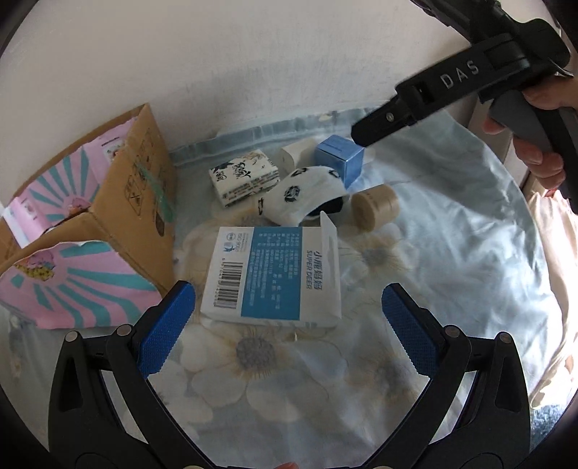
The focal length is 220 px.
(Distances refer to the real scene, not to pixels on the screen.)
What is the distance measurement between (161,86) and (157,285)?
0.223 metres

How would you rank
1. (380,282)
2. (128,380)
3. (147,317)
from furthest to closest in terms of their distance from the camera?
(380,282) → (147,317) → (128,380)

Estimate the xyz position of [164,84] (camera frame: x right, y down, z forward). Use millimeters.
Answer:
(-144, -178, 183)

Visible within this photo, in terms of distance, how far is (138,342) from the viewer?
60 millimetres

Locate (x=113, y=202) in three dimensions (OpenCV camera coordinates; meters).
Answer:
(-0.105, -0.020, 0.102)

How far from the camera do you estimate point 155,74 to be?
0.168 meters

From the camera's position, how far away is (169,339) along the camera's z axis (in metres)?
0.080

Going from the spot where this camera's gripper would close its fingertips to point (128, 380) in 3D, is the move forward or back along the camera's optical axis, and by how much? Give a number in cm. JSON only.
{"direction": "back", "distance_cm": 8.8}

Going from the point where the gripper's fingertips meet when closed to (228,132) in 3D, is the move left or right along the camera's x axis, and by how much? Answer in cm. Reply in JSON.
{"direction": "left", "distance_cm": 7.9}

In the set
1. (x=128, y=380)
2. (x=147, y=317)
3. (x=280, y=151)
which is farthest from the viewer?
(x=280, y=151)

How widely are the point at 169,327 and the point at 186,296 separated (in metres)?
0.022

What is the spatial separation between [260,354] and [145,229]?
123 mm

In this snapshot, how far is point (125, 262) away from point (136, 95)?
0.691 ft

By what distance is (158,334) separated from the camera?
7.2 centimetres

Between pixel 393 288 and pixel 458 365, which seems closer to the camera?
pixel 458 365

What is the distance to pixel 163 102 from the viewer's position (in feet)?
0.659

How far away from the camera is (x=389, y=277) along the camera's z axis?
0.551 feet

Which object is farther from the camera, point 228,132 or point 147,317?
point 228,132

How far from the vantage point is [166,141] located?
0.798 ft

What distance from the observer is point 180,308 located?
94 millimetres

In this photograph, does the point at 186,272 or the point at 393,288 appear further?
the point at 186,272

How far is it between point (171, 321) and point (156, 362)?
0.021 meters

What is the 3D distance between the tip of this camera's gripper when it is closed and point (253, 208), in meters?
0.112

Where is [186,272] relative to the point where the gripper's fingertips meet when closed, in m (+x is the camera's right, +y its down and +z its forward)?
(-0.088, -0.003, 0.046)

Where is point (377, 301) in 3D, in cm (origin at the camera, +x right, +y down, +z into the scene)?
(6.9, 5.0, 15.7)

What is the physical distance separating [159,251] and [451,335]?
0.639 ft

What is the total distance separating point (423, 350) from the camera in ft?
0.217
